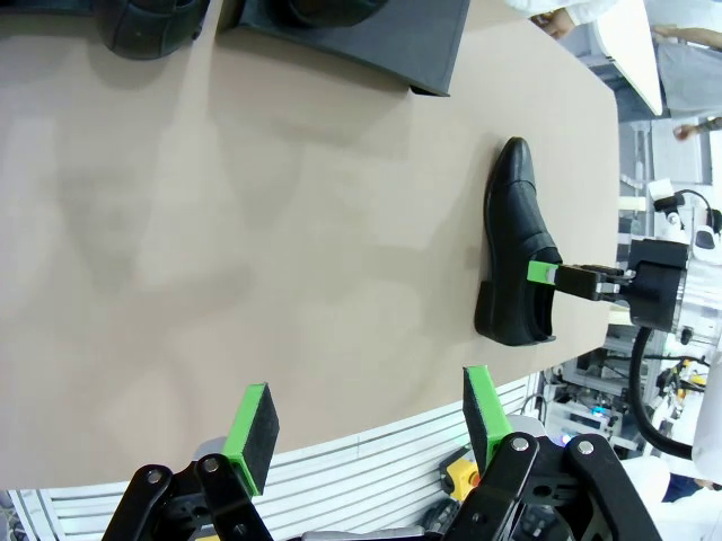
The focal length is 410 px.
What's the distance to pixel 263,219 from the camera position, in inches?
~13.6 inches
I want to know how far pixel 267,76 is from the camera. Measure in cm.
~32.6 centimeters
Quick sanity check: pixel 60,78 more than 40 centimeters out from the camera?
no
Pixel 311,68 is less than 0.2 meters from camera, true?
no
